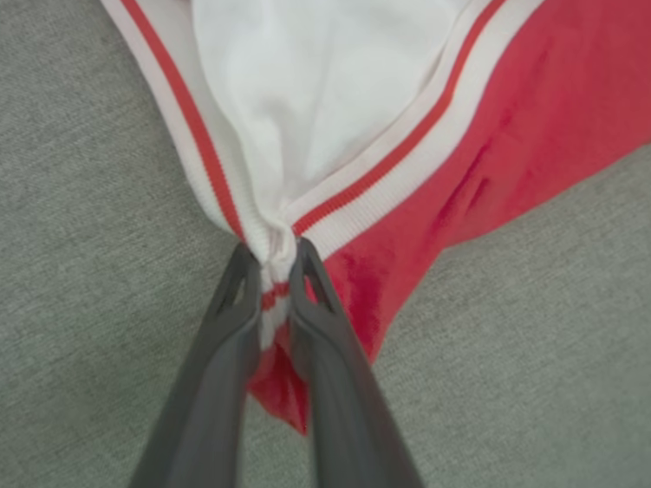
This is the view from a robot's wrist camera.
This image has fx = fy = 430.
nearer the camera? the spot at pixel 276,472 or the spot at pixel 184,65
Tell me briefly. The spot at pixel 184,65 is in front.
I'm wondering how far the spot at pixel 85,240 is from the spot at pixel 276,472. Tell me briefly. About 9.5 cm, straight-line.
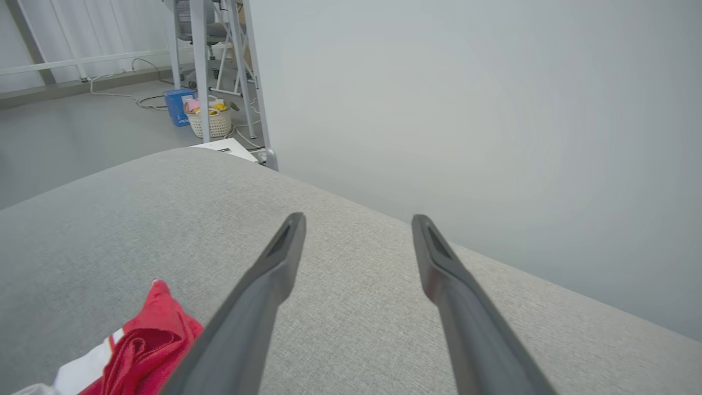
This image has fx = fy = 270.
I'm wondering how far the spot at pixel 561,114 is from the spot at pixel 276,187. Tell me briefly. About 45.0 cm, straight-line.
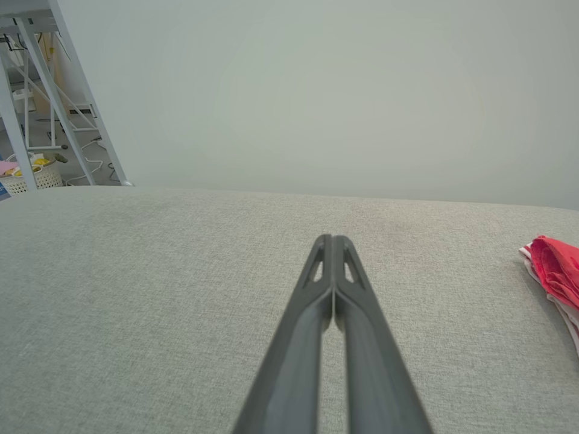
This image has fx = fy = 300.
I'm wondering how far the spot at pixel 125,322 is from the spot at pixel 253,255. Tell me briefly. About 13.3 cm, straight-line.
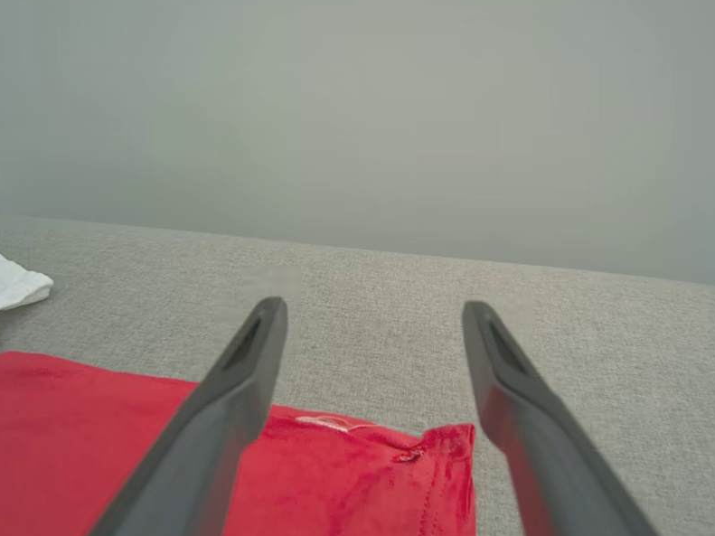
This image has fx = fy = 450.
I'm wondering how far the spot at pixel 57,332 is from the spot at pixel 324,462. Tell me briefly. About 19.1 cm, straight-line.
